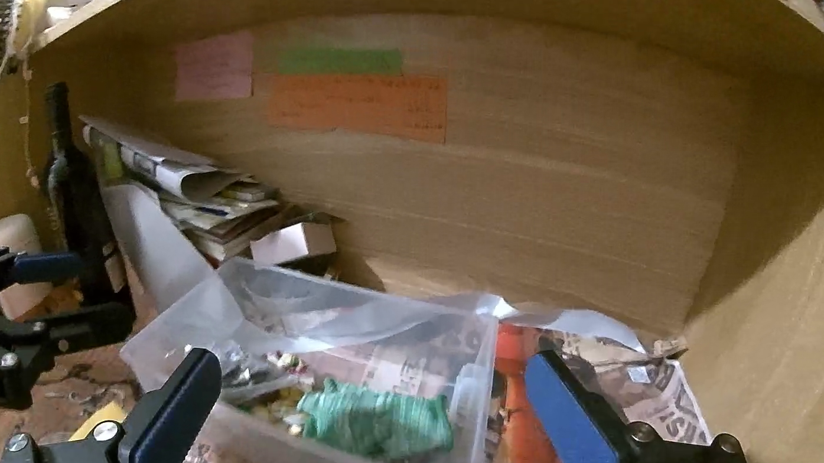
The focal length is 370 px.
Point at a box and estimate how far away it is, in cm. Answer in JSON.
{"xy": [308, 238], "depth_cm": 37.1}
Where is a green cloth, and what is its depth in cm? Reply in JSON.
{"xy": [350, 417], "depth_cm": 23.4}
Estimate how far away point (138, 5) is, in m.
0.19
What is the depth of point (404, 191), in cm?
38.1
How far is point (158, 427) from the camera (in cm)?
6.8
